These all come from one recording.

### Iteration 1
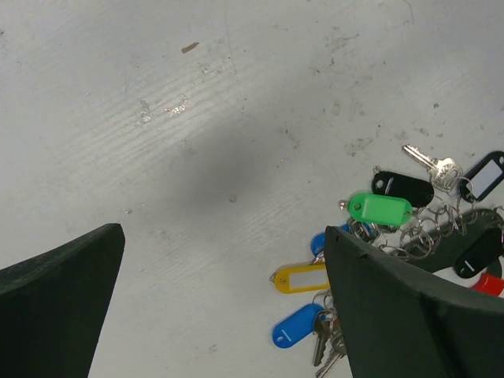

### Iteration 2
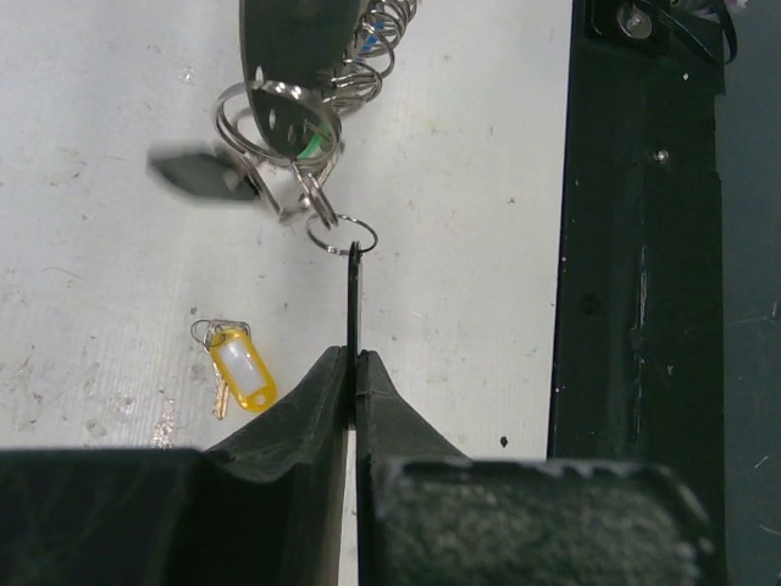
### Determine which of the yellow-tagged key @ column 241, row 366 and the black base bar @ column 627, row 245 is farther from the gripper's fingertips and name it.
The black base bar

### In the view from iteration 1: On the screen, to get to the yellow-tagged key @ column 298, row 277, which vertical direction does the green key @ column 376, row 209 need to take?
Down

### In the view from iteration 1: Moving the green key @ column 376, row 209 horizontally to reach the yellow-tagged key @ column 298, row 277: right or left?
Left

